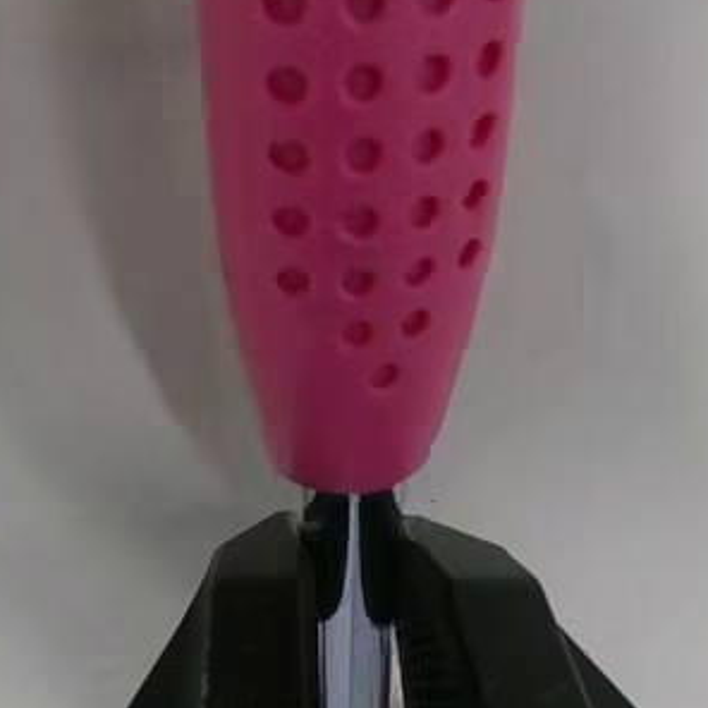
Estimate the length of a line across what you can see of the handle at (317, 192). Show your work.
Real size ≈ 2.1 cm
Edges: (214, 192), (501, 192)
Size in the image = 501 − 214 = 287 px
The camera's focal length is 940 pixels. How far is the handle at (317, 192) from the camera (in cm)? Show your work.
Depth = focal length × real size ÷ size in the image = 940 × 2.1 ÷ 287 = 6.9 cm
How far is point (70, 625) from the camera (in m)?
0.109
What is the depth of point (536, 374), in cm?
9.7
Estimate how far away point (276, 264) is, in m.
0.070
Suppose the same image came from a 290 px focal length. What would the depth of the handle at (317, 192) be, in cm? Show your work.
Depth = focal length × real size ÷ size in the image = 290 × 2.1 ÷ 287 = 2.1 cm
